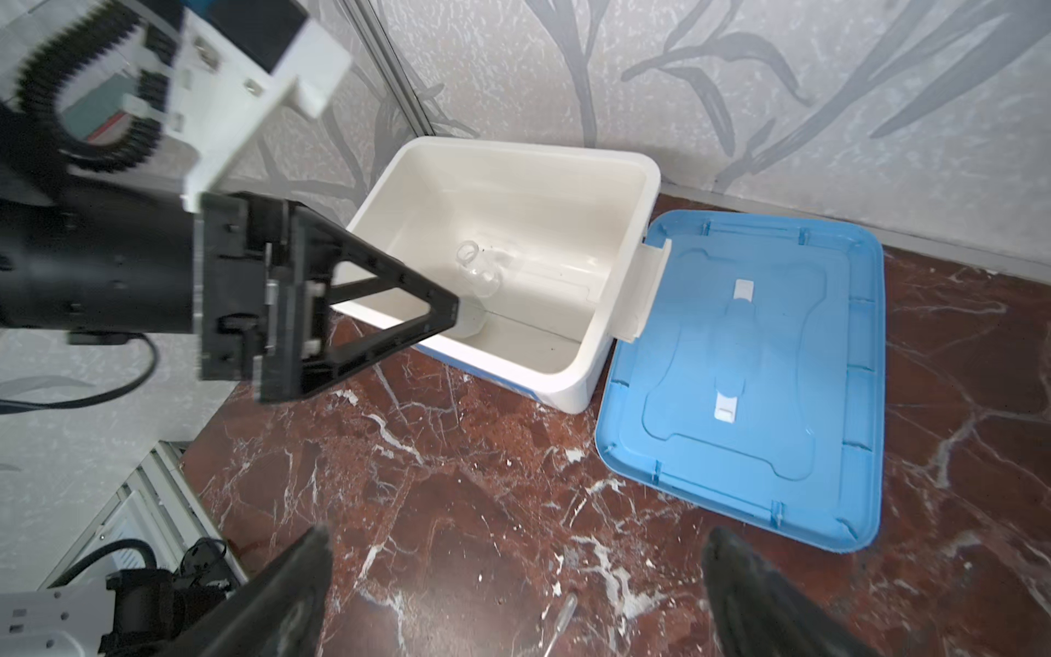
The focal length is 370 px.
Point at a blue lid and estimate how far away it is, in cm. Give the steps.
Location: (742, 414)
Edge pixels: (734, 517), (758, 216)
Apparent size = sqrt((758 - 734)^2 + (517 - 216)^2) = 302 px
Actual size ≈ 33.6 cm
Depth = focal length * actual size / apparent size = 370 * 33.6 / 302 = 41.2 cm
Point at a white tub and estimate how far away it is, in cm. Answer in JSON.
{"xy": [552, 206], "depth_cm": 44.8}
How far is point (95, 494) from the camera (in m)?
0.585
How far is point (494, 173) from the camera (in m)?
0.449
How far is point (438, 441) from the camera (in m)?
0.480
